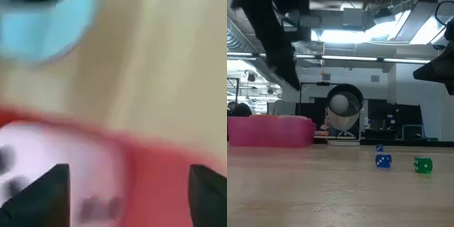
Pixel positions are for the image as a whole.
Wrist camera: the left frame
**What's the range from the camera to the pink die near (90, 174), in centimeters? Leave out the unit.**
22.6

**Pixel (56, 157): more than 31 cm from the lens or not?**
no

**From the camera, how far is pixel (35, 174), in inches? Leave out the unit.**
8.1

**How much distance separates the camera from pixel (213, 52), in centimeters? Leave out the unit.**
26.1

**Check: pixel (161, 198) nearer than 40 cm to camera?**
yes

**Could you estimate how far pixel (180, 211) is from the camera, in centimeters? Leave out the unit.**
24.4

